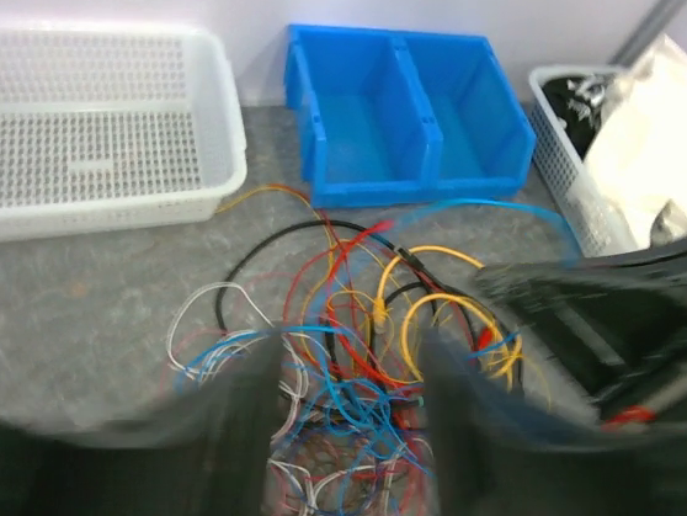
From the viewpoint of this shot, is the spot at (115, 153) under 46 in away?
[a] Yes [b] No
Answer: a
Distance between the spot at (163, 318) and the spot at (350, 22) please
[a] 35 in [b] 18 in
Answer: b
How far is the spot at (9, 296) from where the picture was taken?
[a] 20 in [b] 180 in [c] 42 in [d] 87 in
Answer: a
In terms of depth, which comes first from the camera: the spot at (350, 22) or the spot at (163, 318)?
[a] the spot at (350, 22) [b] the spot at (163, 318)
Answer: b
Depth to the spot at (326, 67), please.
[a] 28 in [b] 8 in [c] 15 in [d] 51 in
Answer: a
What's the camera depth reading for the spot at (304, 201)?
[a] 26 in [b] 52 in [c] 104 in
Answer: a
